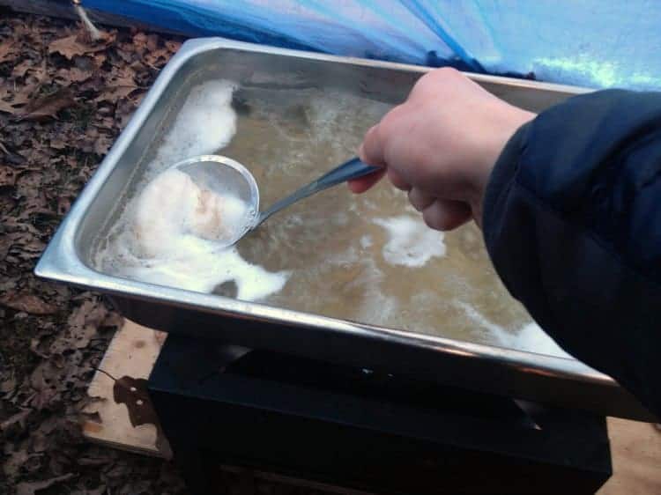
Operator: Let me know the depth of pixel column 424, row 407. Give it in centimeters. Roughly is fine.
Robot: Maybe 88 cm.
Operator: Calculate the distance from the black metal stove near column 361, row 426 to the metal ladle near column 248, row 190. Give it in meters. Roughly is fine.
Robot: approx 0.29 m
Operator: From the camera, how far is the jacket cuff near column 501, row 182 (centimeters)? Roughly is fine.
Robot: Around 67 cm.
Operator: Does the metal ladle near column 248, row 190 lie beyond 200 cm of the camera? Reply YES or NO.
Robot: NO.
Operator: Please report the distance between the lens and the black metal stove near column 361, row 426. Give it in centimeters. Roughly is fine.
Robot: Depth: 86 cm.
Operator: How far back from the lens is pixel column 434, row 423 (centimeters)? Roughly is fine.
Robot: About 86 cm.
